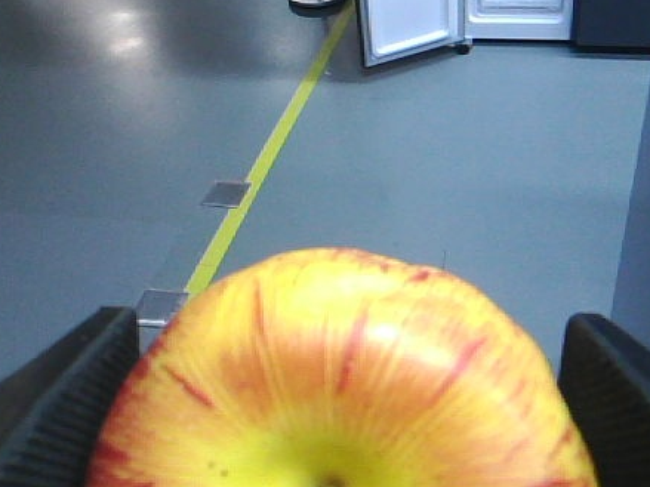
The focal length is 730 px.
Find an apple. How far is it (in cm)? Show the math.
Pixel: (338, 404)
Edge pixels: (114, 404), (563, 404)
Span in pixels = 563 − 114 = 449 px
Actual span ≈ 5.9 cm
Depth = focal length × actual span ÷ span in pixels = 730 × 5.9 ÷ 449 = 9.6 cm
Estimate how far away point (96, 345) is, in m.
0.101
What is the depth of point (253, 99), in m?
2.524
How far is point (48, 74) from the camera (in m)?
2.831
